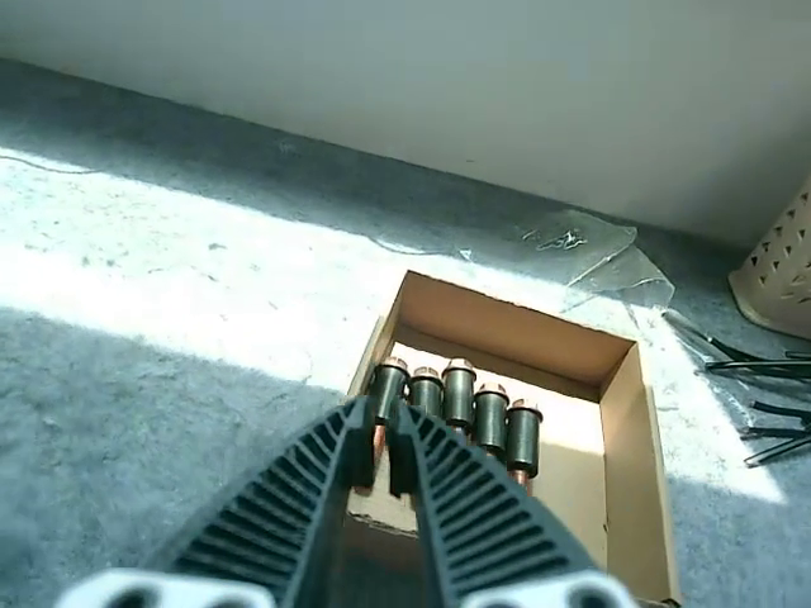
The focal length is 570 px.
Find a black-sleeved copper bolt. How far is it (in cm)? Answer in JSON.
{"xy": [525, 418], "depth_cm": 31.5}
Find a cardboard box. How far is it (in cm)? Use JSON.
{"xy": [601, 478], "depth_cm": 32.3}
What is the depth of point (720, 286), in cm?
49.6
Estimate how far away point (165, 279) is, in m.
0.354
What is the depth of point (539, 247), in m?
0.472
